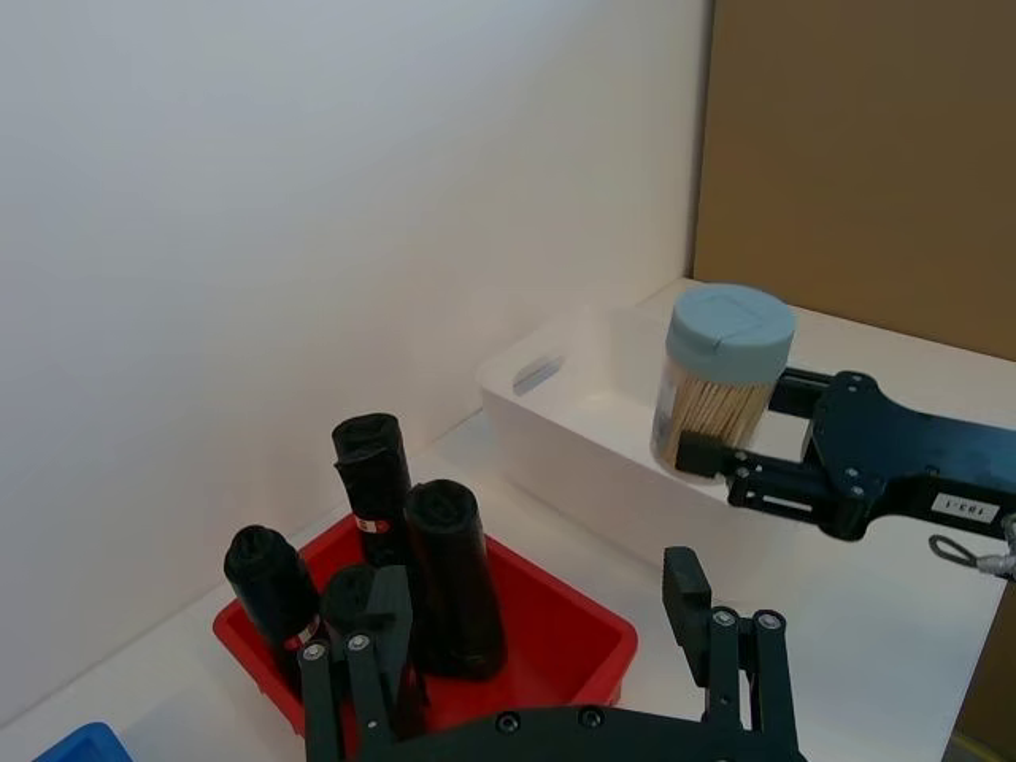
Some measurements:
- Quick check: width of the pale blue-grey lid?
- ~48 millimetres.
